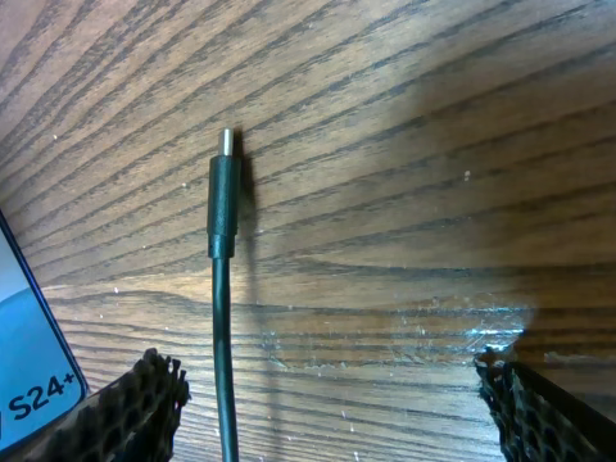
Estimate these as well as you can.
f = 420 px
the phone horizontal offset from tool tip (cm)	left: 14
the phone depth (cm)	17
